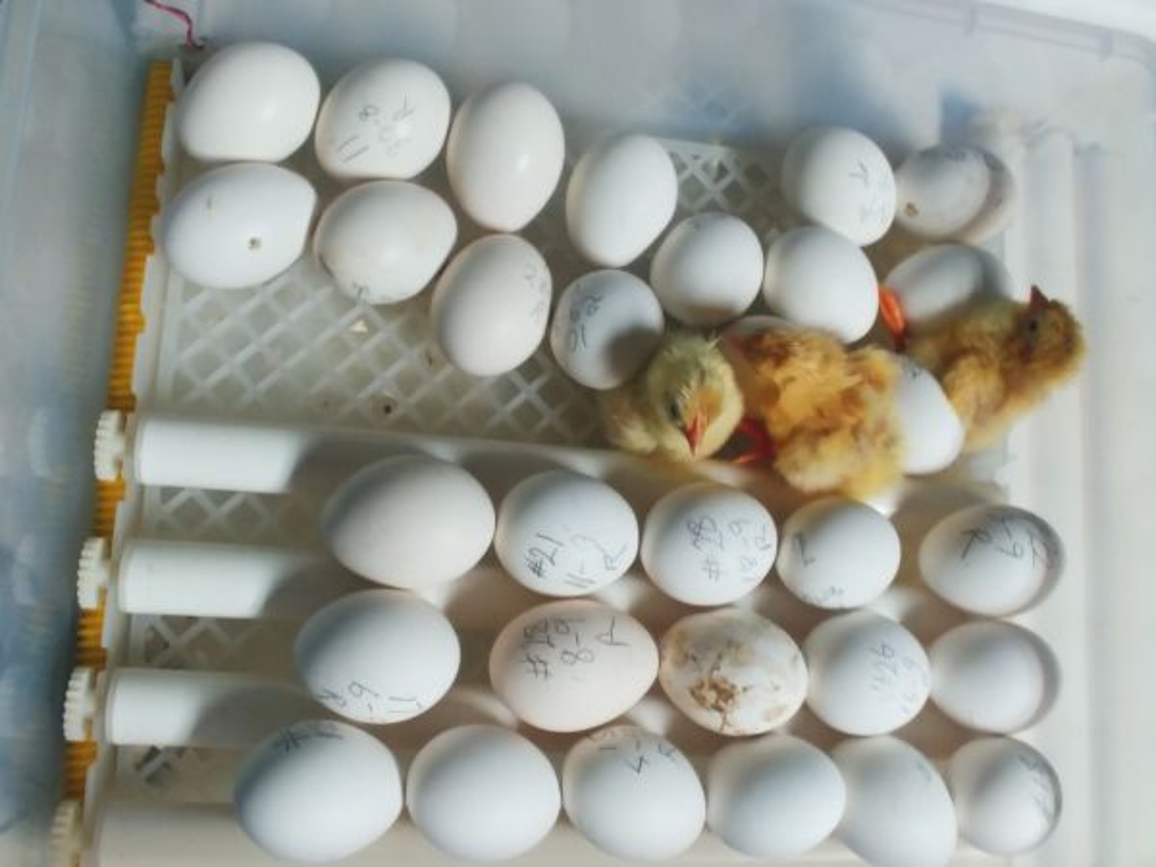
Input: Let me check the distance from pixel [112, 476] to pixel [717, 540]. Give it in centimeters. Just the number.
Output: 21.5
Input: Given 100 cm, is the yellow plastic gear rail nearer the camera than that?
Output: yes
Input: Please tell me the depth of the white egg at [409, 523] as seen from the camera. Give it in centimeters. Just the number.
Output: 53.6
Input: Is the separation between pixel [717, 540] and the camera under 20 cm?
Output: no
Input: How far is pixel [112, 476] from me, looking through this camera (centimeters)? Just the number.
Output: 56.8
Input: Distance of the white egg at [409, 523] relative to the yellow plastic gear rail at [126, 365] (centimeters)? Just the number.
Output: 13.0
